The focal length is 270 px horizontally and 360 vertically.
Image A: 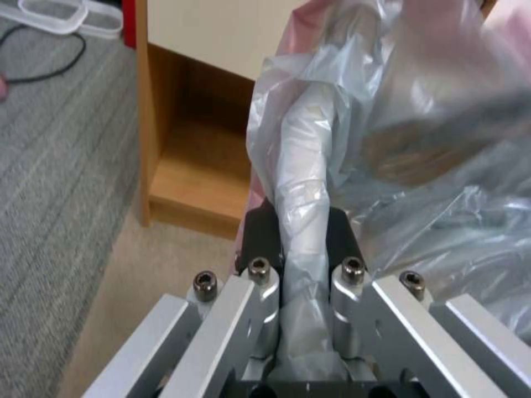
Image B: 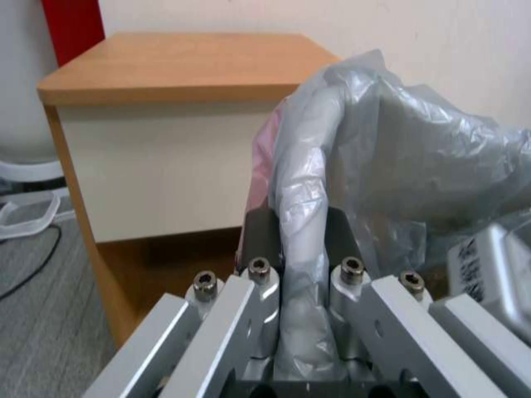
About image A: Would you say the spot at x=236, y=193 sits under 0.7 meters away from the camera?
yep

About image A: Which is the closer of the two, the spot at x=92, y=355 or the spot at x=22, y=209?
Of the spot at x=92, y=355 and the spot at x=22, y=209, the one in front from the camera's view is the spot at x=92, y=355.

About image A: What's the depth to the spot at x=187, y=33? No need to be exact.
Measured from the camera, the spot at x=187, y=33 is 0.32 meters away.

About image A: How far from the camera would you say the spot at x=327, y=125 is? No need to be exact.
In camera coordinates, the spot at x=327, y=125 has a depth of 0.10 meters.

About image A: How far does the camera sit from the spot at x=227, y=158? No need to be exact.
The z-distance from the camera to the spot at x=227, y=158 is 0.57 meters.

